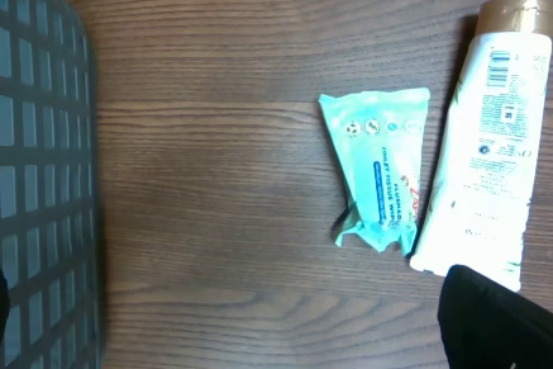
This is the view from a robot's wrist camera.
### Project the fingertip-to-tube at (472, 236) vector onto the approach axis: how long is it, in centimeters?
17.3

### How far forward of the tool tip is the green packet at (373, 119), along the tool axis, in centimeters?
22.1

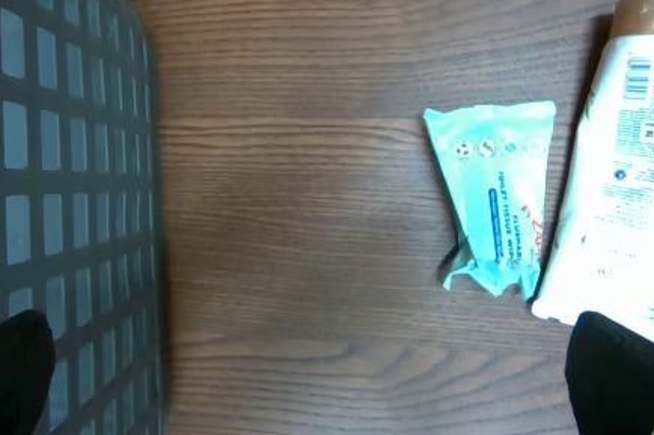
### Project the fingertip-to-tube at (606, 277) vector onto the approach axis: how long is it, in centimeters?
17.3

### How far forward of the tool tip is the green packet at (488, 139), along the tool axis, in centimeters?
22.0

